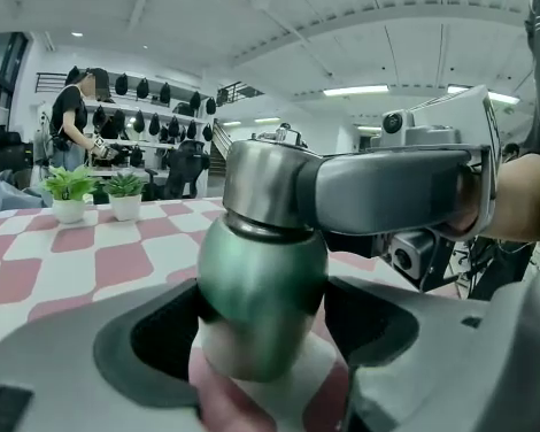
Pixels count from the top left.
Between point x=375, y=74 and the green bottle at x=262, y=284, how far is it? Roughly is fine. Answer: approx. 378 centimeters
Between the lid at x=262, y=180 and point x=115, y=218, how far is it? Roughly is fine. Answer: approx. 34 centimeters
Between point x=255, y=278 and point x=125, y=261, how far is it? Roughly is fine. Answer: approx. 19 centimeters
